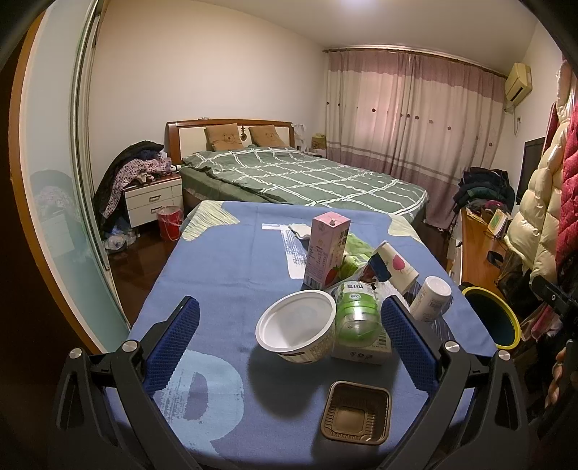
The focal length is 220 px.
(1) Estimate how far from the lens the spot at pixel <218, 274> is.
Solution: Around 0.381 metres
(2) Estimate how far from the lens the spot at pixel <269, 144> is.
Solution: Around 2.780 metres
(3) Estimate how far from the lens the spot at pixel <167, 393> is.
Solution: Around 0.182 metres
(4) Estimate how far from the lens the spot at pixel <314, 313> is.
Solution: Around 0.265 metres
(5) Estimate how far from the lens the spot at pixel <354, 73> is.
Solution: Around 2.796 metres
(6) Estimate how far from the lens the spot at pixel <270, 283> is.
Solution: Around 0.377 metres
